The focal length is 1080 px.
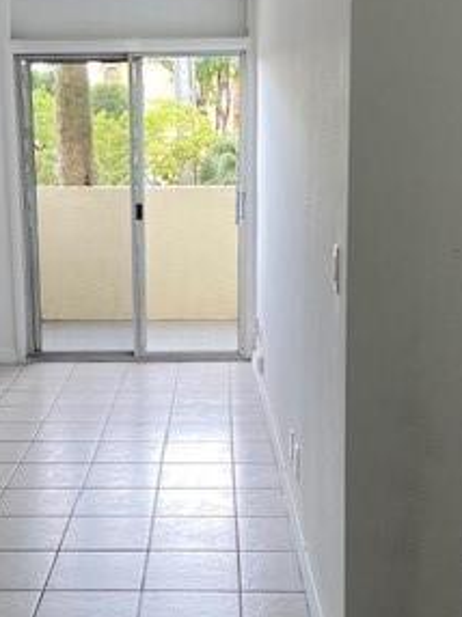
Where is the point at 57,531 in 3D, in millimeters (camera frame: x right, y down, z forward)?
(-656, 844, 4022)

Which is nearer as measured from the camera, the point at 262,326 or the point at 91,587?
the point at 91,587

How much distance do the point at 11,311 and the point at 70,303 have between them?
53 centimetres

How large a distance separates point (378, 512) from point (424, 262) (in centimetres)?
62

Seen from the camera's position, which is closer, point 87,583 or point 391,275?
point 391,275

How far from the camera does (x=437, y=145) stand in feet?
8.14

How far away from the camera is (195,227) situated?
7481 mm

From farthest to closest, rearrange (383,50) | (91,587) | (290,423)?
(290,423), (91,587), (383,50)

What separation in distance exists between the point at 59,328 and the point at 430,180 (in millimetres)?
5188

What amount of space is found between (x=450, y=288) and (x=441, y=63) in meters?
0.51

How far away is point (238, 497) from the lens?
438 centimetres

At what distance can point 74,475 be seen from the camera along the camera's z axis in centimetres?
467

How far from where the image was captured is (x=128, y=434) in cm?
530

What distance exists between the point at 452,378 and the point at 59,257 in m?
4.92

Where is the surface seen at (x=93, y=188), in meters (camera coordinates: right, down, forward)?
(-0.89, -0.78, 7.01)

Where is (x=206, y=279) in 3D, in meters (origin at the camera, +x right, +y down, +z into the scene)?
(-0.18, -0.20, 7.61)

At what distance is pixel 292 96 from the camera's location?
13.3ft

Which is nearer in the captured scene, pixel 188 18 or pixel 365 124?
pixel 365 124

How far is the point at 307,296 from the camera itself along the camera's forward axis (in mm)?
3501

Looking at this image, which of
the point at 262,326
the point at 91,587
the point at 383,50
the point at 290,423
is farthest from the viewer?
the point at 262,326

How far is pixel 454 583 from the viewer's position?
267 cm

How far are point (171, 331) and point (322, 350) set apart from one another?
4.48 meters

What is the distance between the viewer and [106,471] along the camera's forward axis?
4726 millimetres
